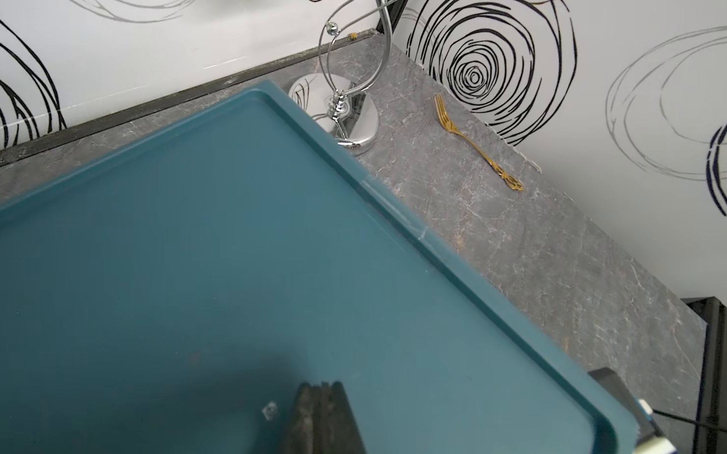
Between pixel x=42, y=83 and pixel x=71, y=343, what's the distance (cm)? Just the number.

36.6

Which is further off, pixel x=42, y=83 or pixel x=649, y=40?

pixel x=649, y=40

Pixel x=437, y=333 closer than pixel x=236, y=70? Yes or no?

Yes

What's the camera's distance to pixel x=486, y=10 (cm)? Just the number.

60.4

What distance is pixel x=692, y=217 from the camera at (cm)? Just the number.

58.4

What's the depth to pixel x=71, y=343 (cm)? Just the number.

9.6

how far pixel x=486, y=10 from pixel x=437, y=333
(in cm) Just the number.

65.2

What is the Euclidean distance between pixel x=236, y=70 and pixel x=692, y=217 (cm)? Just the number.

74.2

